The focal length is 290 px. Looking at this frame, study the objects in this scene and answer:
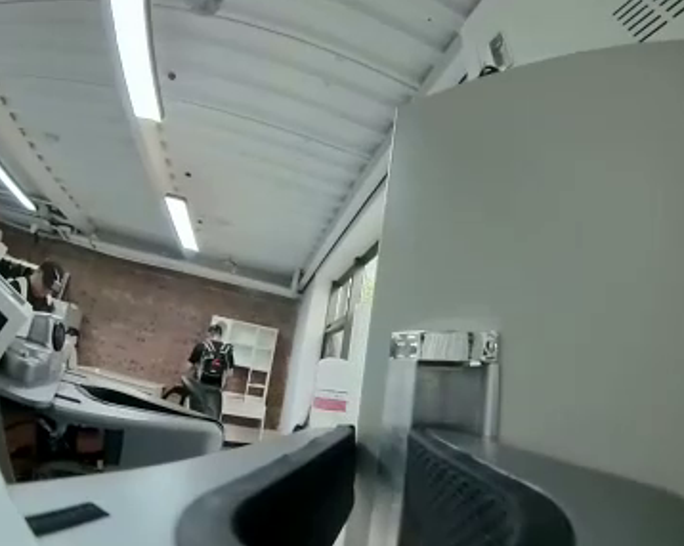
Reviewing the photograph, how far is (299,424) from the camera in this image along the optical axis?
3371 millimetres

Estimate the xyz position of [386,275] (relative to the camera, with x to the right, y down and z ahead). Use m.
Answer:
(0.019, 0.001, 0.123)

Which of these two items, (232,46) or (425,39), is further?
(232,46)

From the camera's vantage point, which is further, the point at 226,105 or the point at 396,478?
the point at 226,105

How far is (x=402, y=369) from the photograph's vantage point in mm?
107

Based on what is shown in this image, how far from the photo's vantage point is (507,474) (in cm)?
6.1

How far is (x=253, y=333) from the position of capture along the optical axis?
437.2 centimetres

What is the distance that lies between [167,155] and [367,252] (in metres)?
2.194

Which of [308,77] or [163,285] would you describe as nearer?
[308,77]

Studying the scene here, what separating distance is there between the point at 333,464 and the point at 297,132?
2306 millimetres

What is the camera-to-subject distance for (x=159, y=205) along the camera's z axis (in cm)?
302.9

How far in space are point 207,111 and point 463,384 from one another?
2.483 metres

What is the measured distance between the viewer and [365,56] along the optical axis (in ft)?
4.774

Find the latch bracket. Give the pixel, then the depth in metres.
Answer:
[440, 350], 0.102 metres

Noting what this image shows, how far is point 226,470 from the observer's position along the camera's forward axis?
68 millimetres

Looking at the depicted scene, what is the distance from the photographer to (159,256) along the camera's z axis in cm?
395.8

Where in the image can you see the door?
(679,254)

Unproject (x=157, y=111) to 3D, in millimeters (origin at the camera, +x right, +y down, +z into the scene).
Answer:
(-1142, -980, 1539)

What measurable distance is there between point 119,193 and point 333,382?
3.256 m
